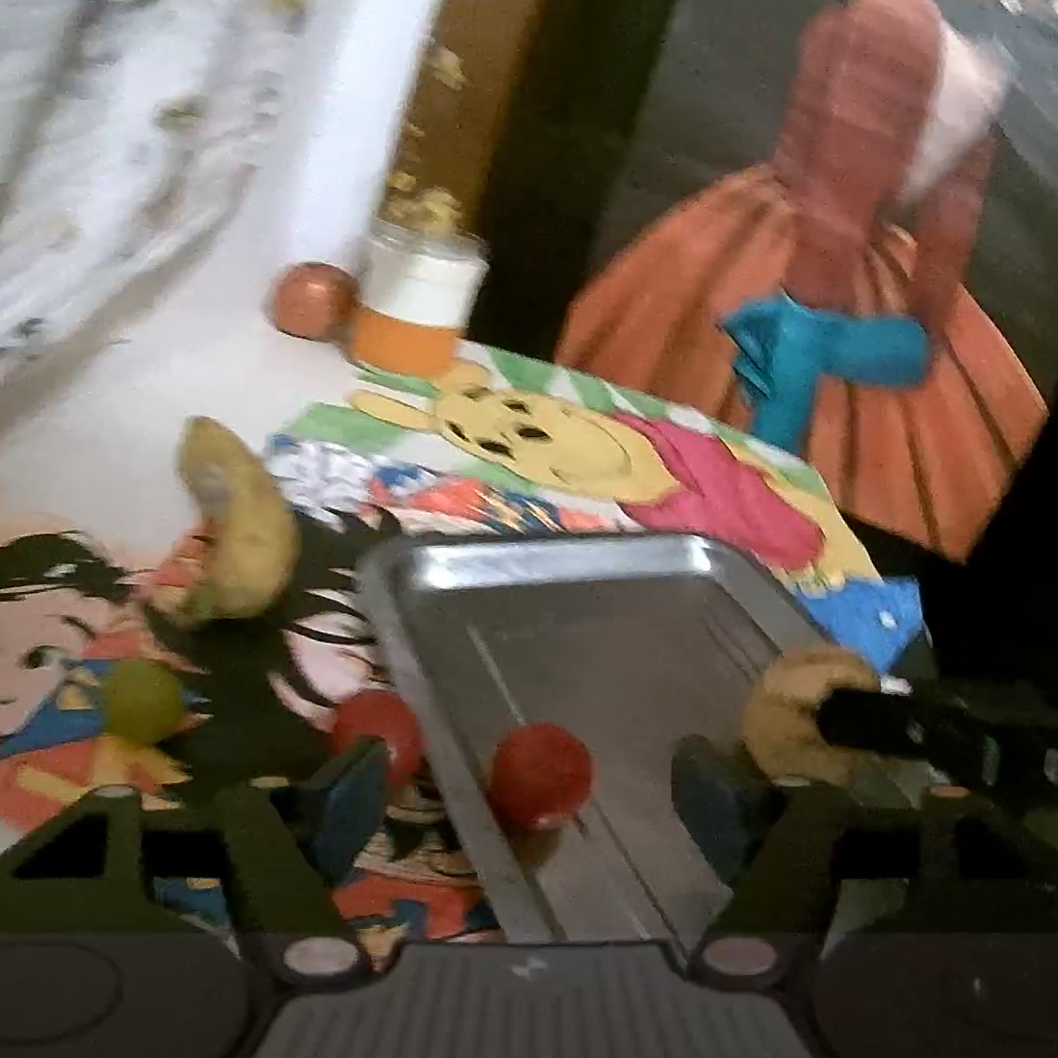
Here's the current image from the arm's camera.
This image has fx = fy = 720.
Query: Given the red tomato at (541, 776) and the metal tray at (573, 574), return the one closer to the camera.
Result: The red tomato
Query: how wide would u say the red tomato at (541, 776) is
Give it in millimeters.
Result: Roughly 30mm
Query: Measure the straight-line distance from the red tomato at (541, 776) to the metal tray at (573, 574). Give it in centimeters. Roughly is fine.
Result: Roughly 14cm
